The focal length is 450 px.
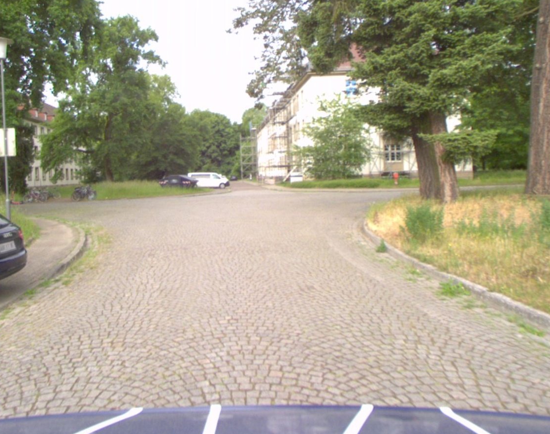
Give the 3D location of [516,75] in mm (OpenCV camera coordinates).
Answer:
(8076, -4871, 16137)

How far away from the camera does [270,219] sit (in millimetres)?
16220

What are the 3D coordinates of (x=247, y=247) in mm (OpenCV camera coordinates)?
(-675, 695, 10363)

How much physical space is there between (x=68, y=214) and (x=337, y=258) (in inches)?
657

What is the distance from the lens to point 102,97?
4960cm

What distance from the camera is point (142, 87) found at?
5389 cm

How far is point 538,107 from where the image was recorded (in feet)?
43.2

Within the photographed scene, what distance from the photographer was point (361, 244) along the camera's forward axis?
36.1ft

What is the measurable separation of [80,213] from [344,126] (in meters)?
27.9

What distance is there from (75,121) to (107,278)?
4852 centimetres

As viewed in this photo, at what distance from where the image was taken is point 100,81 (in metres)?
58.6

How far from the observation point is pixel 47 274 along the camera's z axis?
310 inches

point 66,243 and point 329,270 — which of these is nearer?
point 329,270

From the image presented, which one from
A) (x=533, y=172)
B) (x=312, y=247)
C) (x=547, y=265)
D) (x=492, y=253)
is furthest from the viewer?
(x=533, y=172)

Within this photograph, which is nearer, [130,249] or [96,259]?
[96,259]

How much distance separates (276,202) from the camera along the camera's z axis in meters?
25.2

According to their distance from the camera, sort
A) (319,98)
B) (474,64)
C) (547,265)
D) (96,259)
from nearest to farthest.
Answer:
(547,265) → (96,259) → (474,64) → (319,98)

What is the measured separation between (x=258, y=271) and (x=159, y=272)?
1760 mm

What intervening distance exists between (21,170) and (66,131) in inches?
578

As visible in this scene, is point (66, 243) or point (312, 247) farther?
point (66, 243)

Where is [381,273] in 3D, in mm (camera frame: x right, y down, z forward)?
(1735, 926, 7968)

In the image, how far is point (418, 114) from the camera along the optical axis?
12875 mm

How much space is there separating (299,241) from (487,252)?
443 cm
